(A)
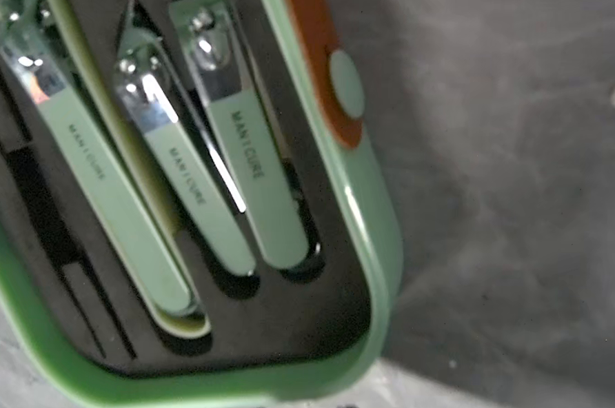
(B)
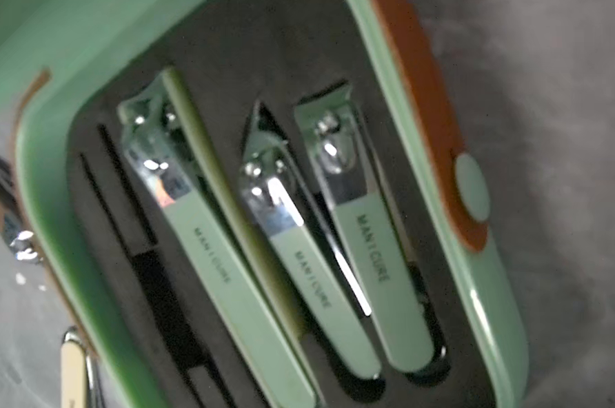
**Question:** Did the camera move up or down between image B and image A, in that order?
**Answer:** down

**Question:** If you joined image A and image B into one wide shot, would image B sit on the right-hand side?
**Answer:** no

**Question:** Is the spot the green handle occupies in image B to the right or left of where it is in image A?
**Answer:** right

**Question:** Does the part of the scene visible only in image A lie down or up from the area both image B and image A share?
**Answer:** down

